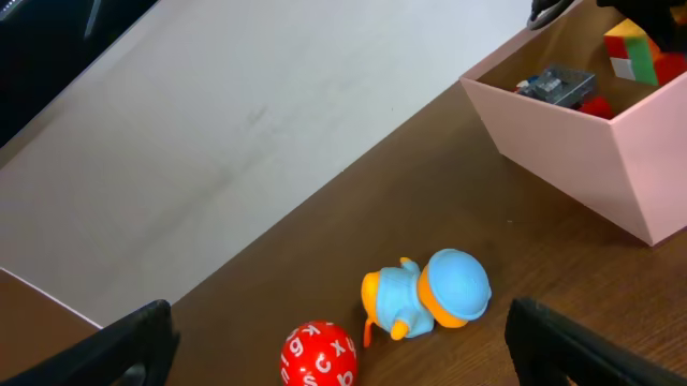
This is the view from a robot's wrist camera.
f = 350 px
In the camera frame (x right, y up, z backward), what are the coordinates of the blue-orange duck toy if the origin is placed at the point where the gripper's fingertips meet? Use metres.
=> [0.054, -0.048, -0.182]
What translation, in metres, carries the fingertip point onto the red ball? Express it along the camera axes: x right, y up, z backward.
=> [-0.019, -0.087, -0.170]
